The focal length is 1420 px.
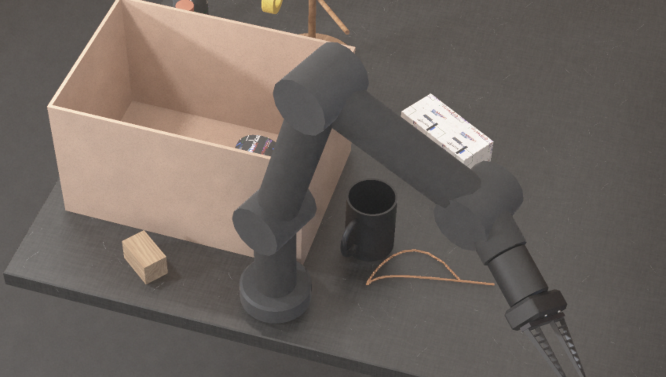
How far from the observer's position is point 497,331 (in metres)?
2.030

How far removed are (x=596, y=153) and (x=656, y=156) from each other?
9.6 centimetres

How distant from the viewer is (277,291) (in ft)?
6.594

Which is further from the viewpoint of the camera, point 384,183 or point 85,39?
point 85,39

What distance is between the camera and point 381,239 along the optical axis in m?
2.083

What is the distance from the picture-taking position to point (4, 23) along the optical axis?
363.9cm

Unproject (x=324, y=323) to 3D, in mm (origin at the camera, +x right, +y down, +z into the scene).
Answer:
(-12, 195, 2034)

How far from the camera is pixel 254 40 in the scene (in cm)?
215.6

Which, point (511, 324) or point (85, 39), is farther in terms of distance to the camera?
point (85, 39)

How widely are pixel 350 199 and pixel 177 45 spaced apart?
37.9cm

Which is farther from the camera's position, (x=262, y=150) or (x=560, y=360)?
(x=262, y=150)

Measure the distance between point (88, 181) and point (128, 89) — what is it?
253 mm

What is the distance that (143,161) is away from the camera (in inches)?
80.06

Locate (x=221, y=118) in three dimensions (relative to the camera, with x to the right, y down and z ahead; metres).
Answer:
(-0.182, -0.114, 2.302)

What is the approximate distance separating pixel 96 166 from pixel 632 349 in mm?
817

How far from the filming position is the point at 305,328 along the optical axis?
202.7 centimetres

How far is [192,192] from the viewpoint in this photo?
80.68 inches
